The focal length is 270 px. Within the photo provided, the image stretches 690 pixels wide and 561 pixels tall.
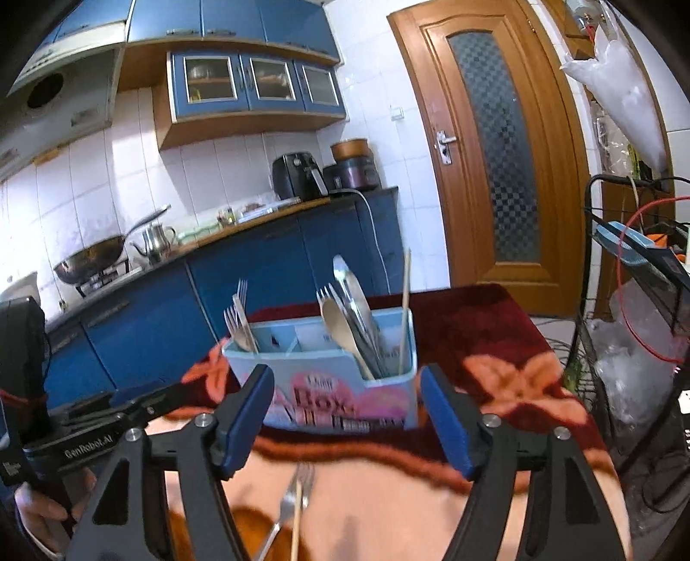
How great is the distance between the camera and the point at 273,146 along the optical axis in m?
1.373

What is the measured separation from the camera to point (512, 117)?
84.8 centimetres

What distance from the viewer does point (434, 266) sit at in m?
1.570

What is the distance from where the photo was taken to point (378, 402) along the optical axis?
226mm

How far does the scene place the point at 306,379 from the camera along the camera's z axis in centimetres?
22.7

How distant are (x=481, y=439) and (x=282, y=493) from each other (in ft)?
0.680

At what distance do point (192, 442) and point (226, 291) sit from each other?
2.654ft

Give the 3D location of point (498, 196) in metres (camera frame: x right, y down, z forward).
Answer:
(0.761, -0.512, 1.091)

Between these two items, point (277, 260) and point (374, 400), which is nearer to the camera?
point (374, 400)

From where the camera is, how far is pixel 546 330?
110.2 cm

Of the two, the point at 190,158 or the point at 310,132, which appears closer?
the point at 190,158

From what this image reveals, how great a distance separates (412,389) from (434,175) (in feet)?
4.429

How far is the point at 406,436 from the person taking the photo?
22.8 centimetres

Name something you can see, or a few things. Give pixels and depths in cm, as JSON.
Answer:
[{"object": "loose fork", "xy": [289, 496], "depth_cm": 18.6}, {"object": "light blue utensil holder", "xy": [341, 389], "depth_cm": 22.5}, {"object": "chopstick", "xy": [296, 518], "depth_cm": 16.3}]

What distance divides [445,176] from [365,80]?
81.7cm

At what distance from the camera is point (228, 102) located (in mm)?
835

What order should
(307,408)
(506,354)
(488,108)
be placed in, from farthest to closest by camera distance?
(488,108) → (506,354) → (307,408)

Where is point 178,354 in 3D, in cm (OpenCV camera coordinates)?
(-50.8, 16.5, 67.8)
